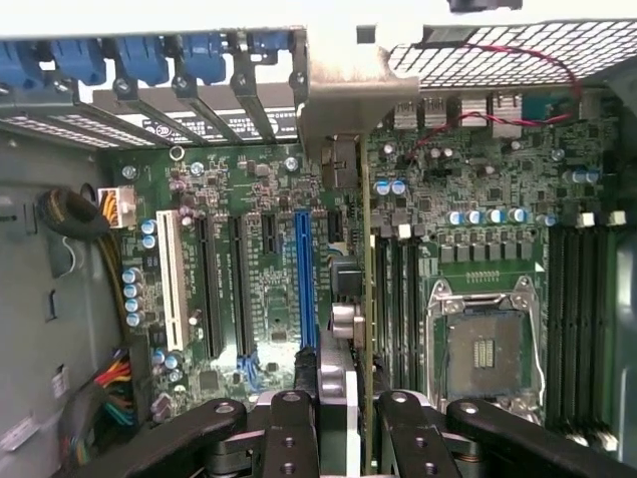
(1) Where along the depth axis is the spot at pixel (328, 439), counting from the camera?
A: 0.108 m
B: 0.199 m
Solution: A
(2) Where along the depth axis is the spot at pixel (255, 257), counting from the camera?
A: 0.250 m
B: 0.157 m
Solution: A
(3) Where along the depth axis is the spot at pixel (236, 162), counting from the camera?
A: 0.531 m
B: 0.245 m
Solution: B
